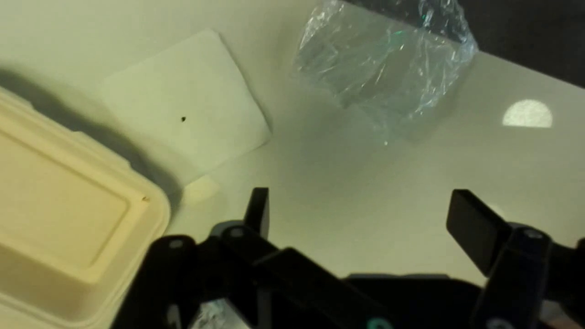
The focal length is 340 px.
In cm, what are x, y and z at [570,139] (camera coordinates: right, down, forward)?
(34.7, -3.3, 42.2)

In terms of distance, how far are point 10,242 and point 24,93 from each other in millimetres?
141

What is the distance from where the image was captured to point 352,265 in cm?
39.6

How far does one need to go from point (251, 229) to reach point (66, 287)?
299 mm

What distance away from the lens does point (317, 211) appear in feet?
1.240

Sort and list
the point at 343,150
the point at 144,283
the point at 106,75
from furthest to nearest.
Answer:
the point at 343,150 → the point at 106,75 → the point at 144,283

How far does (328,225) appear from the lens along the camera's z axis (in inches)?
15.08

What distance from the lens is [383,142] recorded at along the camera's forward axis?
0.379m

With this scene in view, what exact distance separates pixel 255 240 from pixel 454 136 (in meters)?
0.350

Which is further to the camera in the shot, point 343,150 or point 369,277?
point 343,150

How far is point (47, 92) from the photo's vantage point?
0.310 m

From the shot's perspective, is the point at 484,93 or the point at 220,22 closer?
the point at 220,22

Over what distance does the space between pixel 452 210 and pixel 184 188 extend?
0.267 metres

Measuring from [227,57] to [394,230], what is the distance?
0.887 feet

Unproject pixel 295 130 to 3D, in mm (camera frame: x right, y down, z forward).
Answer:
(1, -38, 358)

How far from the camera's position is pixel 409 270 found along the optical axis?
0.412 metres

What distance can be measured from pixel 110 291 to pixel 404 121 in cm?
34.7

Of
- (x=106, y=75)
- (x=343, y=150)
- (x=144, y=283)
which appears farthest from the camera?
(x=343, y=150)

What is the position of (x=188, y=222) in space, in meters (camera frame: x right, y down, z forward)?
(-0.111, 0.060, 0.353)

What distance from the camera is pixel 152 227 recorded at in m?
0.314

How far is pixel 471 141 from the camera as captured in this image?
0.398m

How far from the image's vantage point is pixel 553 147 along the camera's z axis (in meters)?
0.420

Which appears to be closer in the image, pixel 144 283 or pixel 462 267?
pixel 144 283
